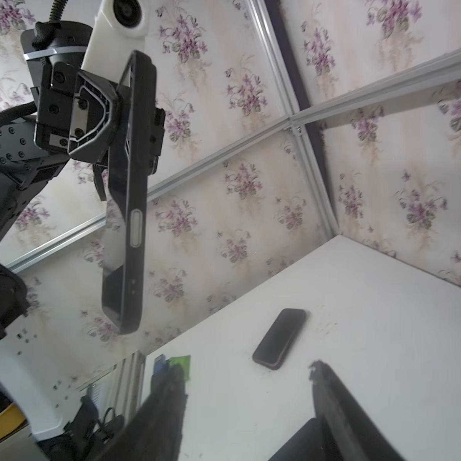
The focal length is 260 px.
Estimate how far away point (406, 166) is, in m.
0.566
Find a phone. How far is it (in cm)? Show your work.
Location: (270, 352)
Edge pixels: (263, 365), (294, 308)
Apparent size = sqrt((294 - 263)^2 + (365 - 308)^2) = 65 px
Actual size: about 14.9 cm
Distance from the camera = focal length * actual size / apparent size = 260 * 14.9 / 65 = 59.6 cm
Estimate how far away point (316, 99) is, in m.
0.745
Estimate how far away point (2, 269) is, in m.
0.409
